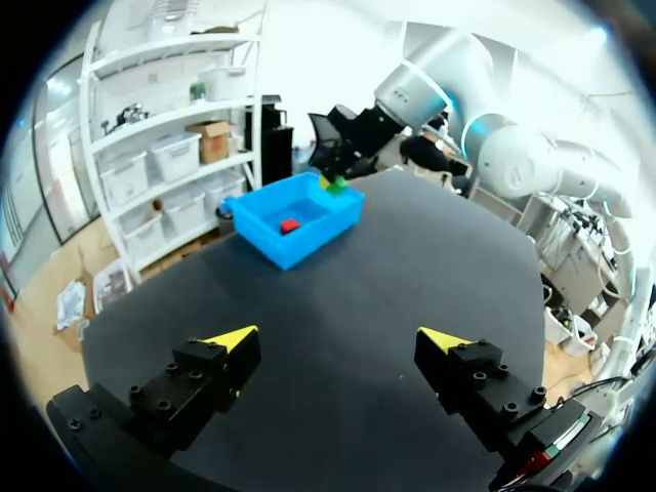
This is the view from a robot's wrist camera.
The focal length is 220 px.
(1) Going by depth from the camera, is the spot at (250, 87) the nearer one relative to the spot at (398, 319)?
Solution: No
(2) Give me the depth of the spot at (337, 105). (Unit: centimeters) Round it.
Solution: 31 cm.
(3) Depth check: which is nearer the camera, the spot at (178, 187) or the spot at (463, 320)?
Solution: That would be the spot at (463, 320).
